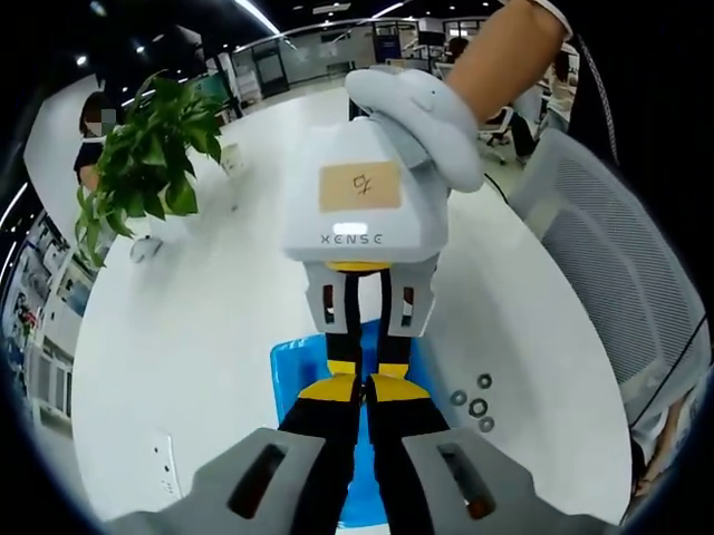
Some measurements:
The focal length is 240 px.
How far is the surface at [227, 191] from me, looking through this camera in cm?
49.3 centimeters
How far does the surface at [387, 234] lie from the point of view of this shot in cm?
7.1 centimeters
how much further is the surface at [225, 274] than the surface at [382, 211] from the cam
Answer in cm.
25.2 centimeters
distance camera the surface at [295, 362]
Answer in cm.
20.7 centimeters
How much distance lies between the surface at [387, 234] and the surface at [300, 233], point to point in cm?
2.8 centimeters
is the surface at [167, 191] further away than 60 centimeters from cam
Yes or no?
no
